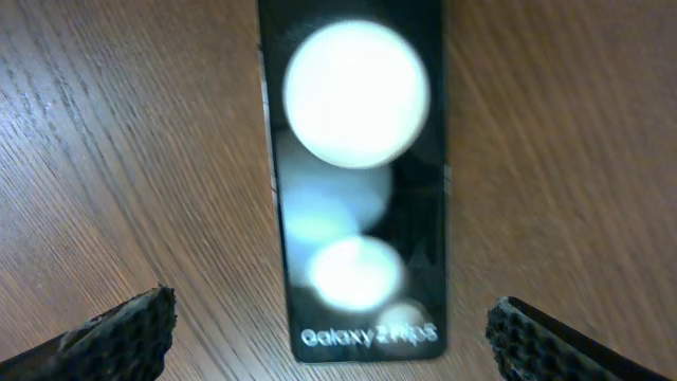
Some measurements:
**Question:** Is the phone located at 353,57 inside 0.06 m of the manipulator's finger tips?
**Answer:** No.

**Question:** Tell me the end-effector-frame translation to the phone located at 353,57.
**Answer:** Right by 0.007 m / up by 0.060 m / forward by 0.078 m.

